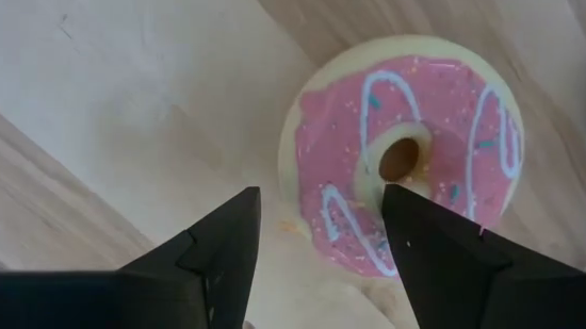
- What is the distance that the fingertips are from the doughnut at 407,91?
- About 0.042 metres
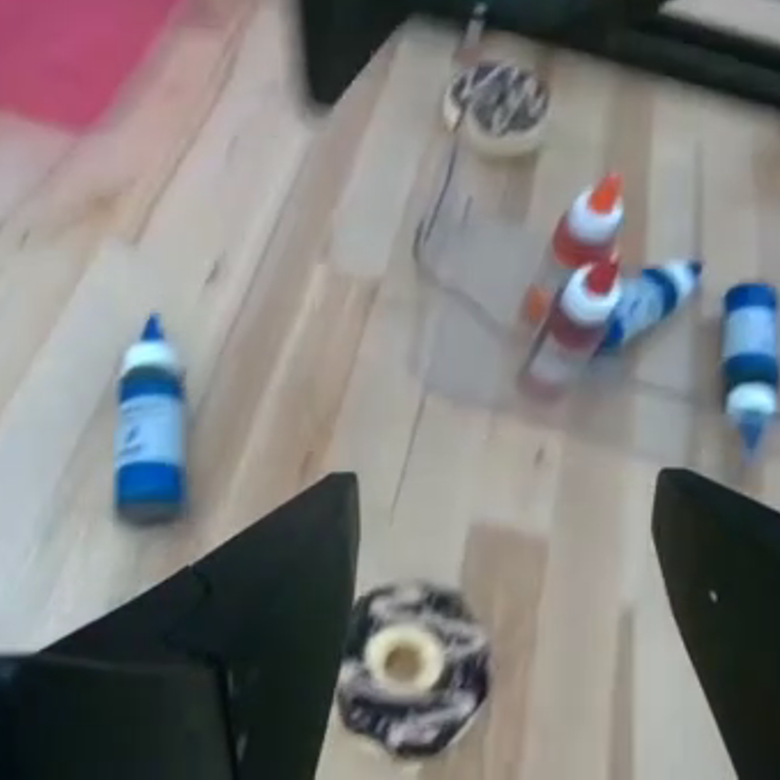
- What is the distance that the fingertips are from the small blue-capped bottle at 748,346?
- About 0.409 metres
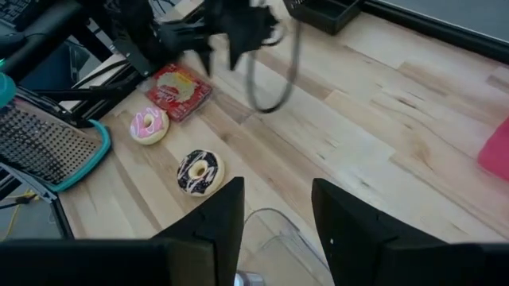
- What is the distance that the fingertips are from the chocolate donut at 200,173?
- About 0.343 metres
